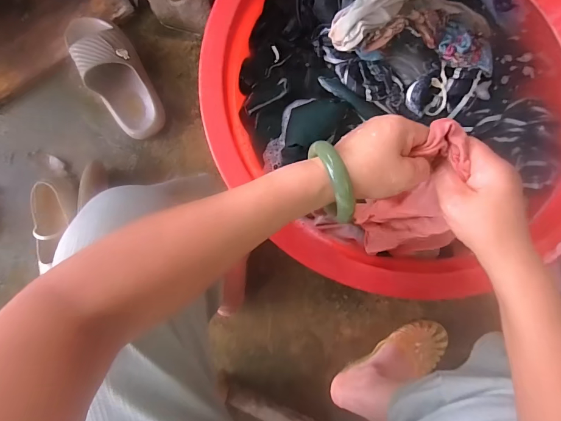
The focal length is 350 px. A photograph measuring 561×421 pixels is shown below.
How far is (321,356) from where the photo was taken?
2.249 feet

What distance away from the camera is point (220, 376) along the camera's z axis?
665mm

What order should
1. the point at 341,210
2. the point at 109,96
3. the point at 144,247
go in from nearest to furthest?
1. the point at 144,247
2. the point at 341,210
3. the point at 109,96

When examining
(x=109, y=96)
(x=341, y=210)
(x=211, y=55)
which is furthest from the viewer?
(x=109, y=96)

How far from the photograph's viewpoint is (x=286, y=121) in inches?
23.51

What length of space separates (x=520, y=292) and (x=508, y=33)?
0.56 metres

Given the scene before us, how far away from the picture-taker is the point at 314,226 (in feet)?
1.93

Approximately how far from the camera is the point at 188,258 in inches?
9.39

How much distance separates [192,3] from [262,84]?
0.700ft

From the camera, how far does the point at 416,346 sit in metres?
0.65

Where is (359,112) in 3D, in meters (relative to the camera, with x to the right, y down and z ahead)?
(0.136, -0.172, 0.598)

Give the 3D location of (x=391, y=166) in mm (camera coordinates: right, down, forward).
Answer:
(85, -35, 271)

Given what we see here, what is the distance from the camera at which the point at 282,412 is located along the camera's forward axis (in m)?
0.66

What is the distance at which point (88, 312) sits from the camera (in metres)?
0.21

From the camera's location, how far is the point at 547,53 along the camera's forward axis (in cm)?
60.2

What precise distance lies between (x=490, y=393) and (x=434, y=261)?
0.22 meters

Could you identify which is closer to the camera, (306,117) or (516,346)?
(516,346)

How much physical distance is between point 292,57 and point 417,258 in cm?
40.1

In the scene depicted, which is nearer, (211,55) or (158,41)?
(211,55)

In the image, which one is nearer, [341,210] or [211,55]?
[341,210]

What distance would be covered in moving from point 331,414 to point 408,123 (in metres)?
0.58

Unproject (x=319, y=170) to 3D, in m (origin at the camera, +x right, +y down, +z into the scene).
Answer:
(0.030, -0.033, 0.272)

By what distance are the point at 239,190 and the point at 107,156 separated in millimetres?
544
